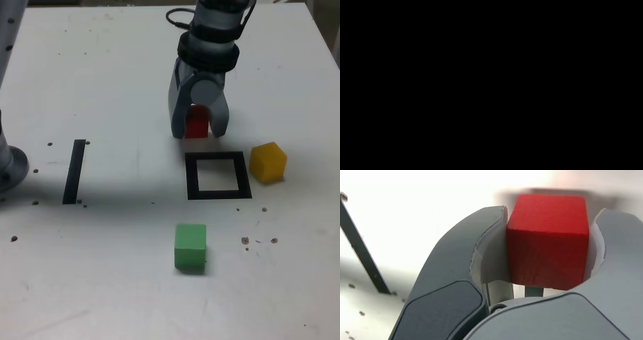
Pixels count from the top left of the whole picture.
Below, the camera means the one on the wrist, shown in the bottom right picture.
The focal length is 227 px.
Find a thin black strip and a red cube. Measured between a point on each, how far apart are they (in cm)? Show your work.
Thin black strip: at (355, 242), depth ≈ 23.9 cm
Red cube: at (549, 238), depth ≈ 10.5 cm
Offset across the image ≈ 18.1 cm
Depth offset = 23.9 - 10.5 = 13.4 cm
Distance = √(offset across the image² + depth offset²) = √(18.1² + 13.4²) = 22.5 cm
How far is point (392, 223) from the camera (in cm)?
20.9
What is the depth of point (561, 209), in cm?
12.0
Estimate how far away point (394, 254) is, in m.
0.235
